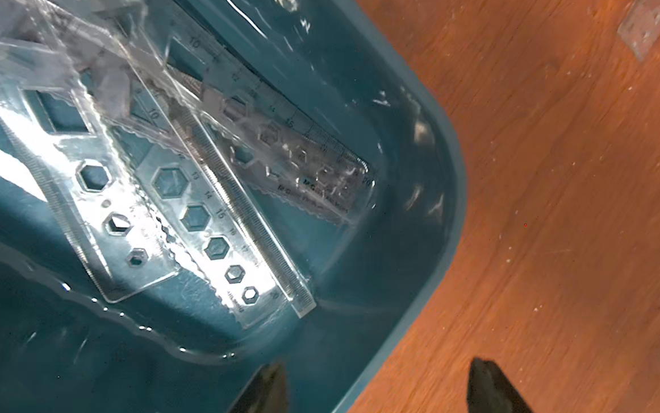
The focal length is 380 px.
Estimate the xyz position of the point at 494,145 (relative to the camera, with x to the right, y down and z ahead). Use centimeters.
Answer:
(10.1, -3.5, 21.9)

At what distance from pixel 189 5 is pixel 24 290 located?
12.5 centimetres

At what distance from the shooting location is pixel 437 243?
153 millimetres

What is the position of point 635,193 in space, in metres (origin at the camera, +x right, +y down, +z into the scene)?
(0.232, -0.009, 0.258)

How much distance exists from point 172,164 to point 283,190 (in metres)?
0.049

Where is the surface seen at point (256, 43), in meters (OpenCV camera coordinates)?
(-0.032, -0.069, 0.174)

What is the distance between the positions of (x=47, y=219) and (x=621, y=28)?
1.081 feet

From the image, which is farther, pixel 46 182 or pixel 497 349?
pixel 497 349

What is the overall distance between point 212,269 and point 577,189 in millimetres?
234

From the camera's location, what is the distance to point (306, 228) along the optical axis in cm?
20.1

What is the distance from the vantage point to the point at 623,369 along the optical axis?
0.989ft

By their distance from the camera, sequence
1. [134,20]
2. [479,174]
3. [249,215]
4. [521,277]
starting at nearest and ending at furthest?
[134,20], [249,215], [479,174], [521,277]

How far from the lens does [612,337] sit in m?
0.288

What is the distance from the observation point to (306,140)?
190 millimetres

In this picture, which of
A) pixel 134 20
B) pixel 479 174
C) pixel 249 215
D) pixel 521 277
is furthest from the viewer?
pixel 521 277

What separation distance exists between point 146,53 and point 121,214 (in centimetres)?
6.4

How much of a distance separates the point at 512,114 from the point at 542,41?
4.5 centimetres

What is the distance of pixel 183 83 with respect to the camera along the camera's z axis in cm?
17.2

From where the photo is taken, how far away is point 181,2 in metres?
0.164

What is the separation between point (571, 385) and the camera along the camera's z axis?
288mm

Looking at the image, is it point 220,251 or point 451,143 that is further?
point 220,251

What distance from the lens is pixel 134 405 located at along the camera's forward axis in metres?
0.172

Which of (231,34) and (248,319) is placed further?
(248,319)
